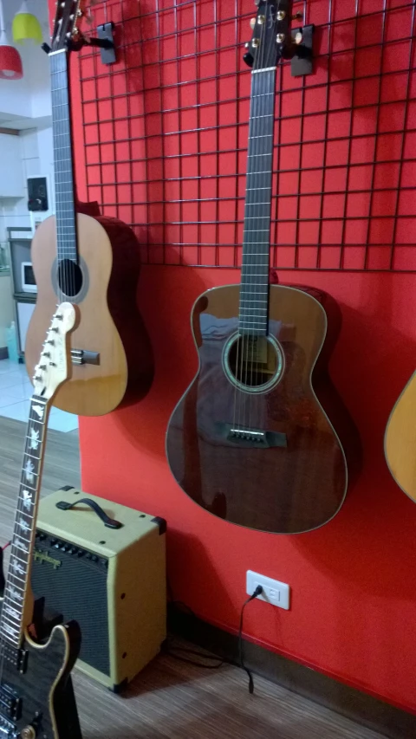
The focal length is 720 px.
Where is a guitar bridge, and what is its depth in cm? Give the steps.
Pixel: (251, 437)
Opposite edges: (217, 431), (287, 443)
Apparent size = √((287 − 217)² + (443 − 431)²) = 71 px
Actual size ≈ 13.1 cm
Distance from the camera = focal length × actual size / apparent size = 720 × 13.1 / 71 = 132.8 cm
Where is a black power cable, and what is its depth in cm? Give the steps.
Pixel: (240, 638)
Opposite edges: (249, 692), (257, 585)
Apparent size = √((257 − 249)² + (692 − 585)²) = 107 px
Actual size ≈ 23.4 cm
Distance from the camera = focal length × actual size / apparent size = 720 × 23.4 / 107 = 157.5 cm
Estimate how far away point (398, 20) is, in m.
1.210
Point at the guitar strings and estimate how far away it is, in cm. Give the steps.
Pixel: (254, 248)
Opposite edges: (250, 424), (264, 22)
Apparent size = √((264 − 250)² + (424 − 22)²) = 402 px
Actual size ≈ 70.2 cm
Distance from the camera = focal length × actual size / apparent size = 720 × 70.2 / 402 = 125.7 cm
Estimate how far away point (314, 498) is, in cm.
128.7
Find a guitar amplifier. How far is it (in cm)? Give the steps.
Pixel: (103, 580)
Opposite edges: (68, 486), (134, 675)
Apparent size = √((134 − 68)² + (675 − 486)²) = 200 px
Actual size ≈ 43.0 cm
Distance from the camera = focal length × actual size / apparent size = 720 × 43.0 / 200 = 154.8 cm
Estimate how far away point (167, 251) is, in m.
1.538
